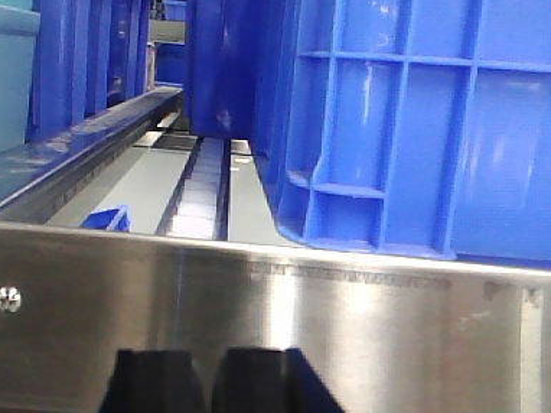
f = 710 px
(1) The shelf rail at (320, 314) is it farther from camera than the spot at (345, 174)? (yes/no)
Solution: no
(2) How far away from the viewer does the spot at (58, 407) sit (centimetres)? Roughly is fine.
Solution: approx. 24 centimetres
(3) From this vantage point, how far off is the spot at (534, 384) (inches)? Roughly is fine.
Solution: approx. 10 inches
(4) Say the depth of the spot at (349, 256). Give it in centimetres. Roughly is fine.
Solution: approx. 24 centimetres
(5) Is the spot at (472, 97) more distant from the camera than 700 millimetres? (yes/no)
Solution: no
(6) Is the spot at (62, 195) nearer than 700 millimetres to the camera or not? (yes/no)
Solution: yes
